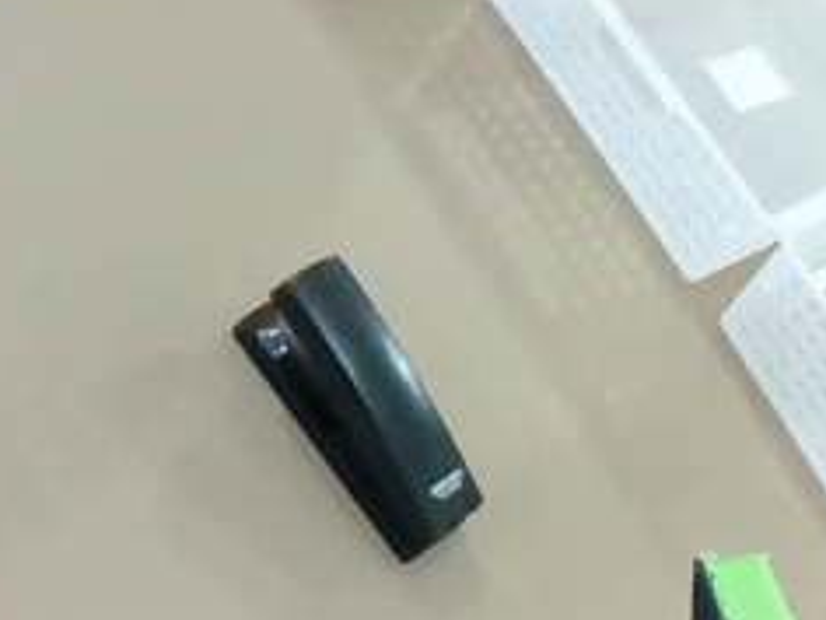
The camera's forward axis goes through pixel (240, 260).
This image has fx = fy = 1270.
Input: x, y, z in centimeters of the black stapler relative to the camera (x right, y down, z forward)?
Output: [2.5, 2.8, 47.0]
